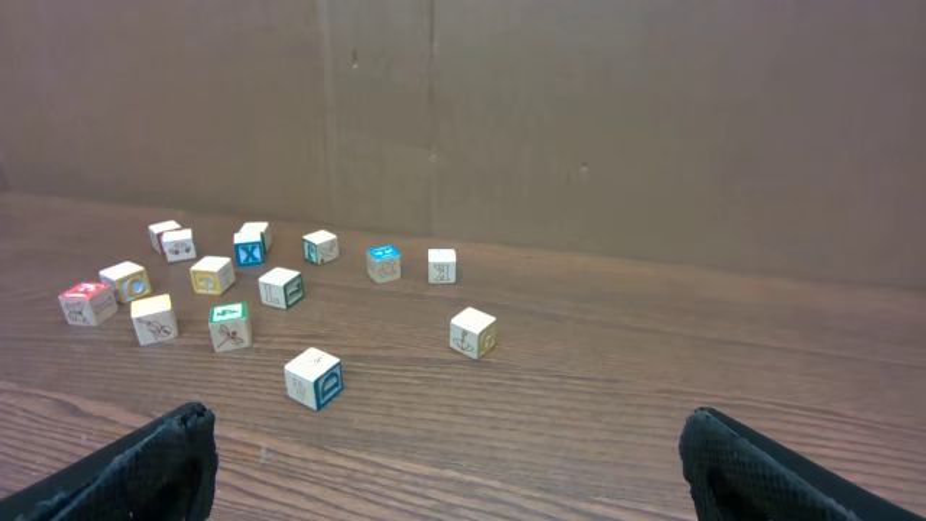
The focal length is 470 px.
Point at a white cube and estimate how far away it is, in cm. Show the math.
Location: (470, 324)
Edges: (473, 308), (473, 358)
Apparent size = 358 - 308 = 50 px
Actual size ≈ 4.3 cm
Depth = focal length · actual size / apparent size = 470 · 4.3 / 50 = 40.4 cm
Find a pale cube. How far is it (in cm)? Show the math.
Location: (281, 281)
Edges: (281, 268), (281, 307)
Apparent size = 307 - 268 = 39 px
Actual size ≈ 4.0 cm
Depth = focal length · actual size / apparent size = 470 · 4.0 / 39 = 48.2 cm
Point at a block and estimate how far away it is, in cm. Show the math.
Location: (313, 369)
Edges: (287, 365), (340, 391)
Apparent size = √((340 - 287)² + (391 - 365)²) = 59 px
Actual size ≈ 4.4 cm
Depth = focal length · actual size / apparent size = 470 · 4.4 / 59 = 35.1 cm
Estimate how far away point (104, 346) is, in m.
0.412
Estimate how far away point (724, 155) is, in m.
0.540
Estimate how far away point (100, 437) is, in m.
0.321
